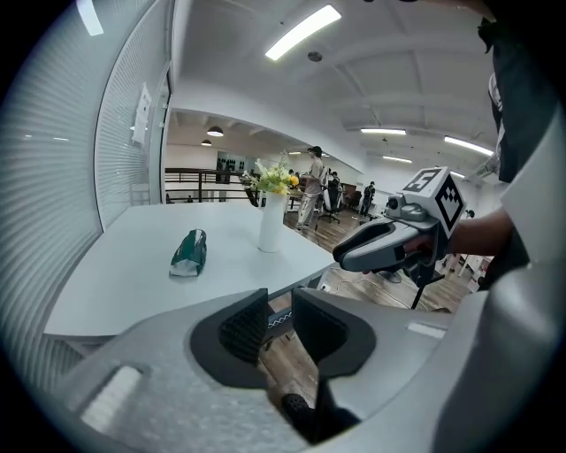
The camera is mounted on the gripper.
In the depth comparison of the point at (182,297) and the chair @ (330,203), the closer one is the point at (182,297).
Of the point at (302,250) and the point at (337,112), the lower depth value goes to the point at (302,250).
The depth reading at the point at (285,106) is 2.62 m.
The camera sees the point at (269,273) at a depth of 0.41 m.
